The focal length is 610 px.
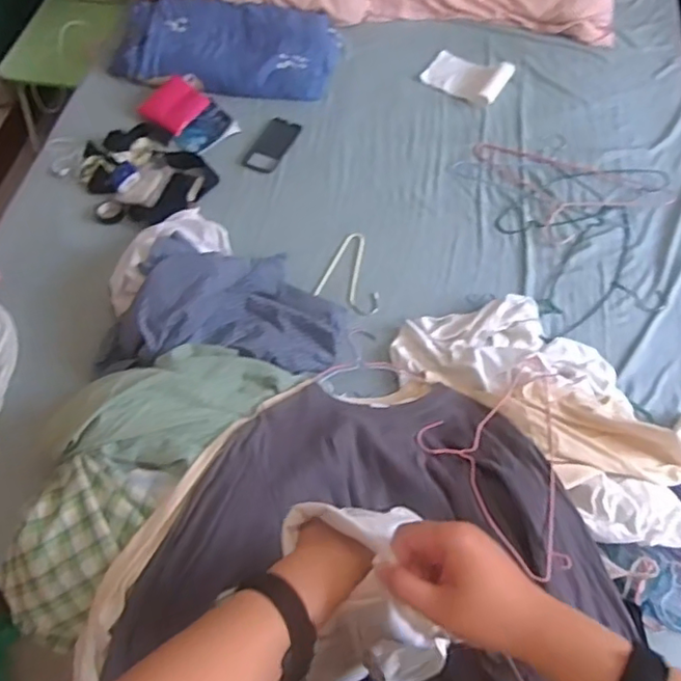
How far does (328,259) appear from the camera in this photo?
1.239 meters

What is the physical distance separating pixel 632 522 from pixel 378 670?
0.427 metres

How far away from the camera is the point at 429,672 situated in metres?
0.790

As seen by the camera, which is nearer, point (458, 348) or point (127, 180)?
point (458, 348)

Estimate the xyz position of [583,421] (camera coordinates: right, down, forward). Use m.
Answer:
(0.386, 0.128, 0.980)

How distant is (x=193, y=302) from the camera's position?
1.081 metres

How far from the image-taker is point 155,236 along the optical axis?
1179mm

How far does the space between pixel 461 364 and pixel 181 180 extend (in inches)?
28.64

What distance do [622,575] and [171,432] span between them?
0.709 m

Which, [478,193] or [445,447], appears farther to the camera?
[478,193]

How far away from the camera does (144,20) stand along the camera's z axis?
1564 mm

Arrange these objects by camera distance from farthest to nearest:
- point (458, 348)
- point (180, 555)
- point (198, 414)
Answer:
point (458, 348) → point (198, 414) → point (180, 555)

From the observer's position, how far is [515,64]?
4.978 feet

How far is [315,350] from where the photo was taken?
3.663 feet

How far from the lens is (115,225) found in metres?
1.303

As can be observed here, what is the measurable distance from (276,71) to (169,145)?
327mm

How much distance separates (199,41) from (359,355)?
970 millimetres

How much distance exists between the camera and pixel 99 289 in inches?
48.81

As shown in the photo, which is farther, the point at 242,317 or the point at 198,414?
the point at 242,317

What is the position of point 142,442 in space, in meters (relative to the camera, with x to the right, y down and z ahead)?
(-0.295, 0.151, 0.917)

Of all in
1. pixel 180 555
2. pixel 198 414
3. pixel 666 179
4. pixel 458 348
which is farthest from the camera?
pixel 666 179

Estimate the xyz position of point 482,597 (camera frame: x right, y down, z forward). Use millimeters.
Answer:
(93, 169, 412)

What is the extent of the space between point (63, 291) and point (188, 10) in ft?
2.789
